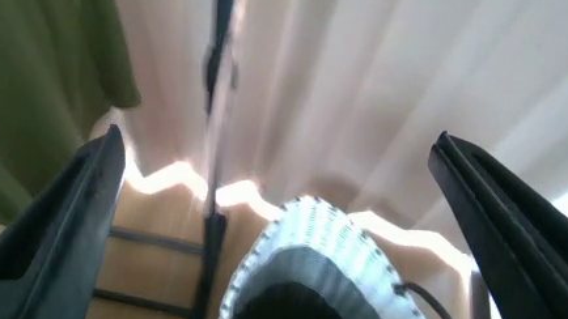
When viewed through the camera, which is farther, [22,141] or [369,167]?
[369,167]

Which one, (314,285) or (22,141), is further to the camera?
(314,285)

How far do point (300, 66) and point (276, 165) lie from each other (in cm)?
36.3

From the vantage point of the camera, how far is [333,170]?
1.037 metres

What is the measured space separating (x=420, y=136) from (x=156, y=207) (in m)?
0.668

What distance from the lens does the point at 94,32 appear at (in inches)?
25.26

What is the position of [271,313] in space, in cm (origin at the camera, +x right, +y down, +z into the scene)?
(-3.0, 35.3, 97.7)

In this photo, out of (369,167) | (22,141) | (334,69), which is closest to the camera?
(22,141)

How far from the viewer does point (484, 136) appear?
873 millimetres

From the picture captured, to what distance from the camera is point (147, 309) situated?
0.980 metres

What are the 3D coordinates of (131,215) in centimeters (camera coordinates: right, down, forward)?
(-39.6, 14.4, 107.5)

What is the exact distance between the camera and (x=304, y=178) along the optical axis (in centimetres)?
108.0

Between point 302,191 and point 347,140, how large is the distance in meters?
0.267

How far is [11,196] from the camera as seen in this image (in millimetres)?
514

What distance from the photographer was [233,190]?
1.149 m

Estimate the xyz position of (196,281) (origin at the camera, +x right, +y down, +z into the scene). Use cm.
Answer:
(-21.5, 30.0, 103.0)

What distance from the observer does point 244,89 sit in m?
0.777

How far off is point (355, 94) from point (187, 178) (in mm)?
552

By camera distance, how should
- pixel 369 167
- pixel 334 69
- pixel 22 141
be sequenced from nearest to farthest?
1. pixel 22 141
2. pixel 334 69
3. pixel 369 167

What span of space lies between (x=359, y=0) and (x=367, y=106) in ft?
0.814

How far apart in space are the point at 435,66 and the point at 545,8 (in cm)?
16.1

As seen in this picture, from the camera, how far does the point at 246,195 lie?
1.166 meters

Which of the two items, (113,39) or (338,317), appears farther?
(338,317)
